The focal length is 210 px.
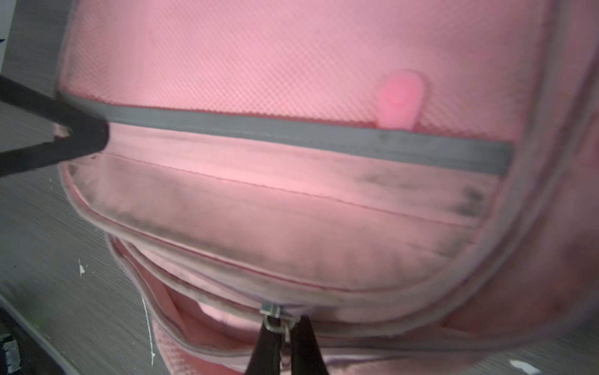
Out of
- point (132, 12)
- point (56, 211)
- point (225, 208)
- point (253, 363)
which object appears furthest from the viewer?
point (56, 211)

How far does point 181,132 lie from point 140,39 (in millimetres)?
53

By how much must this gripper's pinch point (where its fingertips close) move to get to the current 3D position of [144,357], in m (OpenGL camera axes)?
(-0.146, -0.112, -0.121)

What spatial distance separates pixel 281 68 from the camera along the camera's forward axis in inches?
2.98

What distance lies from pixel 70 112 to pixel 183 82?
0.05m

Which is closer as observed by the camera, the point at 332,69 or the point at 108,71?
the point at 332,69

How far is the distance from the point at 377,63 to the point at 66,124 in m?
0.13

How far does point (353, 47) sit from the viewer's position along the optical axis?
0.07m

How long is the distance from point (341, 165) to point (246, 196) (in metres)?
0.04

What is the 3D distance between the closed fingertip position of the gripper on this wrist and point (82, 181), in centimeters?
11.3

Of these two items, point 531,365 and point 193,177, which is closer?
point 193,177

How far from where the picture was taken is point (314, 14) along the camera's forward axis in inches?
2.76

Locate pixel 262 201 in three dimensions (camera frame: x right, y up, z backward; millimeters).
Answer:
(-9, -4, -77)

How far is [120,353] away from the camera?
22.7 centimetres

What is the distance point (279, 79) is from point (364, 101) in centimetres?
3.1

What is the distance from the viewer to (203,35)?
88mm

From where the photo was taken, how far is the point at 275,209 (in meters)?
0.07

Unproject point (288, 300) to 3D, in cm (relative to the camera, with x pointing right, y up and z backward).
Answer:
(0.0, -4.0, -8.0)

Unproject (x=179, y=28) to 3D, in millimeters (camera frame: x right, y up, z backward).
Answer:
(-48, 66, -93)

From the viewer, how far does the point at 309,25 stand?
0.234ft

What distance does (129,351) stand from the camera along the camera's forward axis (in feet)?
0.73

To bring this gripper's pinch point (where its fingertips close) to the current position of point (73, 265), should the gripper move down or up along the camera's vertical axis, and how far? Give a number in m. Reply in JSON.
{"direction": "down", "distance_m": 0.039}

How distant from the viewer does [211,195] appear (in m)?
0.08

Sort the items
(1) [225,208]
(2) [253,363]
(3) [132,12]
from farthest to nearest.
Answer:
(3) [132,12], (1) [225,208], (2) [253,363]

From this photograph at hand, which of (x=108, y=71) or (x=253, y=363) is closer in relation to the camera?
(x=253, y=363)

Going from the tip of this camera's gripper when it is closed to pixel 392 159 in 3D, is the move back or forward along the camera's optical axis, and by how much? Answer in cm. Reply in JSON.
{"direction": "back", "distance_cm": 3.2}
